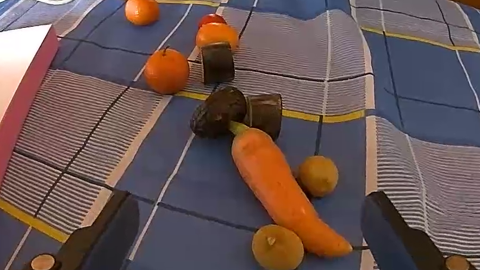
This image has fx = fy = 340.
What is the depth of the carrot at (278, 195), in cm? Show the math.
True size ≈ 2.4 cm
Edge pixels: (264, 206), (297, 182)
Size in pixels = √((297 − 264)² + (206 − 182)²) = 41 px
Distance = focal length × true size ÷ size in pixels = 340 × 2.4 ÷ 41 = 19.9 cm
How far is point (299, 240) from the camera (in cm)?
16.9
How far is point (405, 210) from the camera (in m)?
0.189
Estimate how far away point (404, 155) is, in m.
0.226
